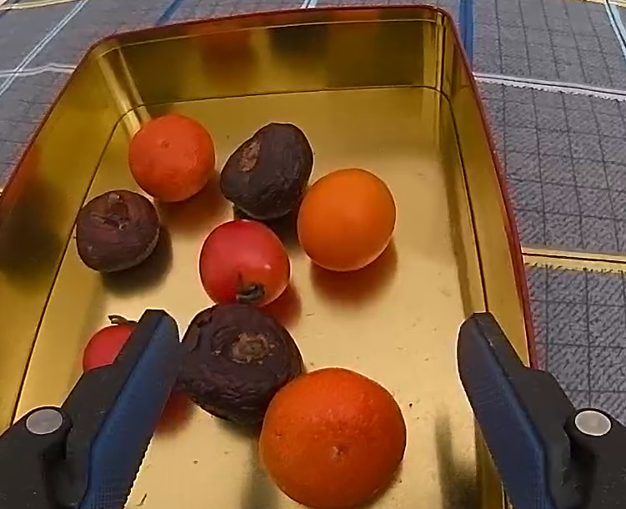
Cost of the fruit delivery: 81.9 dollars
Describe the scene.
A shiny gold tin sits on a grey checked cloth with blue, white and yellow lines. Inside are several round orange, red and dark wrinkled fruits. Two dark gripper fingers reach in from the bottom of the view.
The large orange at (333, 439) is how far from the camera in centimeters? Format: JSON
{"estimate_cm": 12.6}
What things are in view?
A gold tin holding orange, red and dark wrinkled fruit, a patterned cloth, and two gripper fingers.
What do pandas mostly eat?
Bamboo
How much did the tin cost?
The photo can't show that.
I'm trying to tell which is farther from the camera, the gold tin at (481, 153) or point (267, 70). Format: JSON
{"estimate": "point (267, 70)"}
Say the depth of the dark fruit at (239, 362). I need it in centimeters. Format: JSON
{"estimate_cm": 15.1}
Distance from the large orange at (333, 439) to the gold tin at (481, 153) in centimeters? Format: JSON
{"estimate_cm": 10.7}
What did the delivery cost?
81.9 dollars
